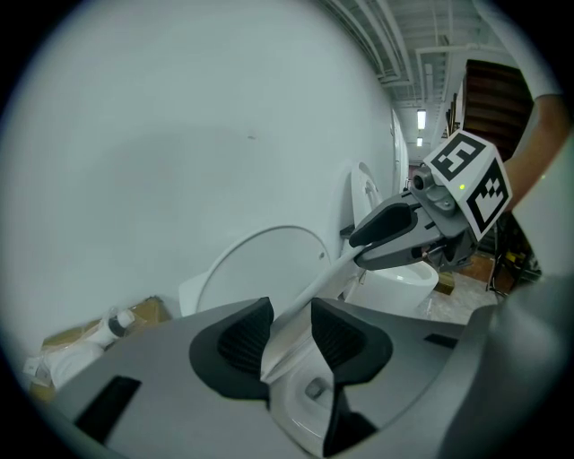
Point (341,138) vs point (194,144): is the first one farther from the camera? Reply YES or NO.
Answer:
YES
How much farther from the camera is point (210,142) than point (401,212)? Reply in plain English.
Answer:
Compared with point (401,212), point (210,142) is farther from the lens by 14 centimetres.
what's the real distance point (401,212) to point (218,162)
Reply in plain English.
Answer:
A string stretched from point (401,212) to point (218,162) would measure 42 centimetres.
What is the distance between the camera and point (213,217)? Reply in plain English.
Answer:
Looking through the camera, point (213,217) is about 35 centimetres away.
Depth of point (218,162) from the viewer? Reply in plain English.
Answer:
Point (218,162) is at a depth of 33 centimetres.
